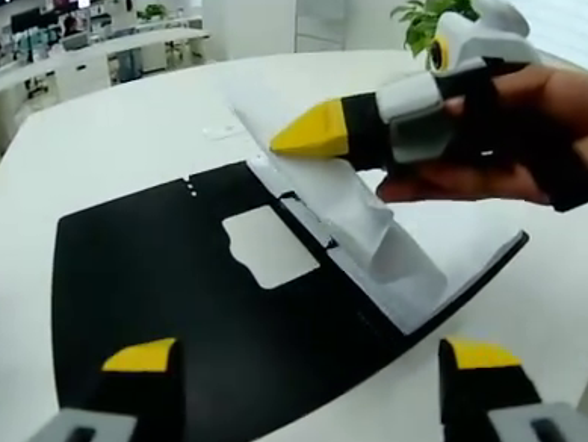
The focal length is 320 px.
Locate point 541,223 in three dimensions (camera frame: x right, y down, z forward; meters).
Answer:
(0.326, 0.009, 0.329)

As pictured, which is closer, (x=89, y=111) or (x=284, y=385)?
(x=284, y=385)

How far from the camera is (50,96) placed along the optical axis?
11.547 feet

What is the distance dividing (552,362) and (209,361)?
28.2 cm

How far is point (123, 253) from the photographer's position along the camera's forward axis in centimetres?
29.2

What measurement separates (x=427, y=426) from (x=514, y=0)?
266.5 cm

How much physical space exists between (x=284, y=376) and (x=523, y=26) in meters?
0.297

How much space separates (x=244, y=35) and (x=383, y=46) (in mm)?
1322

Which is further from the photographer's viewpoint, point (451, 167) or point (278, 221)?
point (278, 221)

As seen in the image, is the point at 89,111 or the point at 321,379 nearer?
the point at 321,379

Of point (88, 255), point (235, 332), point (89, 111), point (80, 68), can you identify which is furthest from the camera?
point (80, 68)

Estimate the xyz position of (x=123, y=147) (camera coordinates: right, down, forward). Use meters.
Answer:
(-0.294, -0.120, 0.480)

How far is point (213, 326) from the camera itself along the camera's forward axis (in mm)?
236

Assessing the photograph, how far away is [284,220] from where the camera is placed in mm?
331

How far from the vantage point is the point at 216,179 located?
15.70 inches

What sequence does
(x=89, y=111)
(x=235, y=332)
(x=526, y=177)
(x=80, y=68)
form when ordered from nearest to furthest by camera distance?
(x=526, y=177) → (x=235, y=332) → (x=89, y=111) → (x=80, y=68)

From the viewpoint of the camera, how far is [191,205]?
0.357 meters

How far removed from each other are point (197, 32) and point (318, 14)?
152.3 cm

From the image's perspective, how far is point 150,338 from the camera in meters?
0.222

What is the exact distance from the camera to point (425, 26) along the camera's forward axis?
0.711 metres

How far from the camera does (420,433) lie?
16.5 centimetres

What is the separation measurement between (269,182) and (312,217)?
0.271 feet

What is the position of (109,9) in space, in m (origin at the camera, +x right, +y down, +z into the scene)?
(-2.550, -2.759, 3.053)
